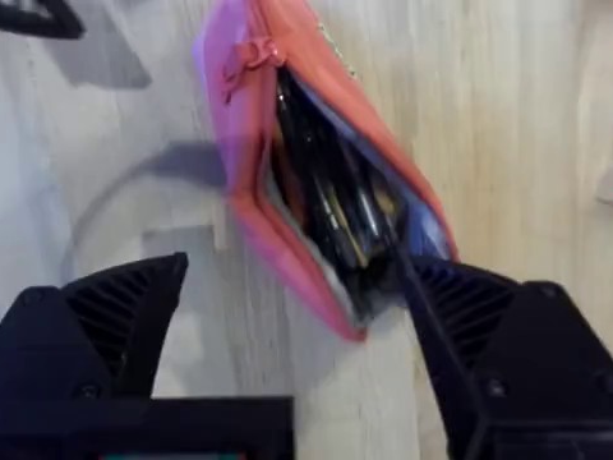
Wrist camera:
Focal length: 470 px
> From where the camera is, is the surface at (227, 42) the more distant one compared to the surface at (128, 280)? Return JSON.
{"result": true}
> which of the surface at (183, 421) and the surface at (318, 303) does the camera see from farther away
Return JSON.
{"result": "surface at (318, 303)"}
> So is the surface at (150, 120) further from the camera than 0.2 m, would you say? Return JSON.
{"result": true}
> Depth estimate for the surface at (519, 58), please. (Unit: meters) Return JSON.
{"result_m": 0.333}
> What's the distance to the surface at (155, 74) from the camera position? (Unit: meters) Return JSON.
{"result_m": 0.298}
